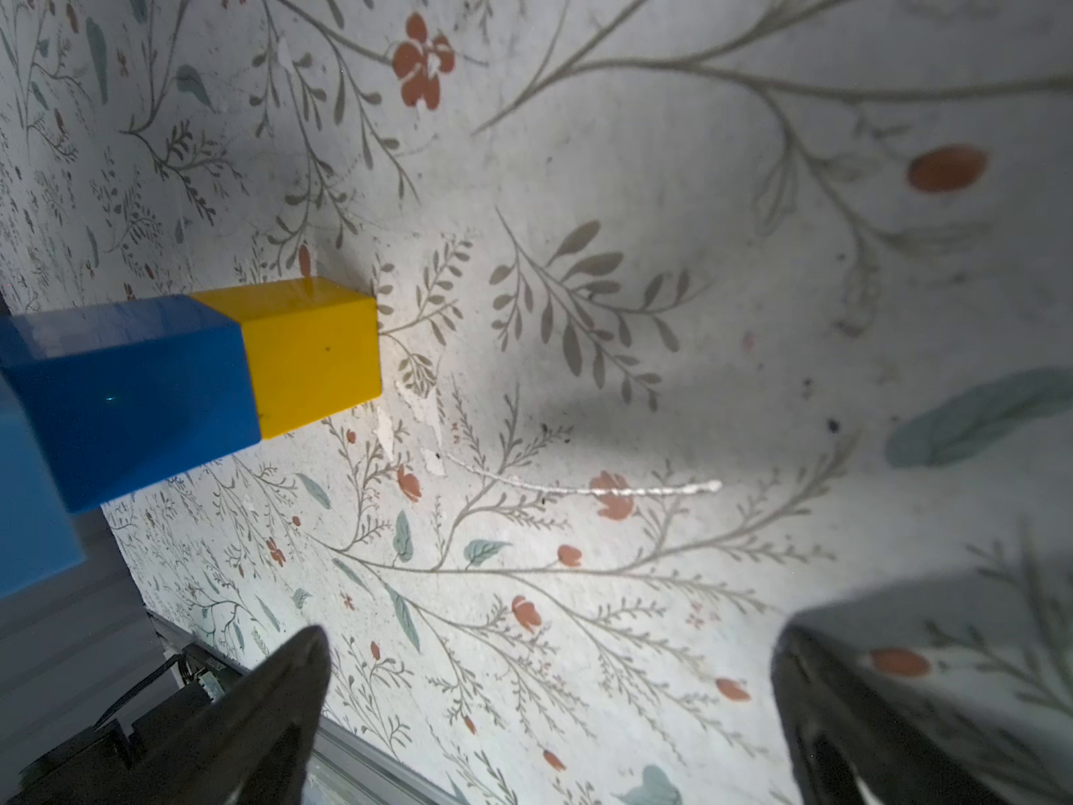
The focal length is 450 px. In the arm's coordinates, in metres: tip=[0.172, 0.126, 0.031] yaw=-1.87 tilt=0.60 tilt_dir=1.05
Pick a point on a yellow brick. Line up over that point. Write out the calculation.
Yellow brick: at (309, 325)
Where the gripper would land: (616, 575)
Gap right in the image ≈ -0.086 m
Gap up in the image ≈ 0.054 m
Image right, in the arm's axes = (cos(yaw), sin(yaw)) = (cos(-1.87), sin(-1.87)) = (-0.295, -0.956)
Image up, in the arm's axes = (-sin(yaw), cos(yaw)) = (0.956, -0.295)
Move = gap right × image right + gap up × image up = -0.086 × (-0.295, -0.956) + 0.054 × (0.956, -0.295) = (0.077, 0.066) m
Target = tip + move = (0.172, 0.126) + (0.077, 0.066) = (0.249, 0.192) m
Distance to move = √(0.077² + 0.066²) = 0.101 m
Already lined up (within 0.02 m)? 0.101 ≥ 0.02, so no
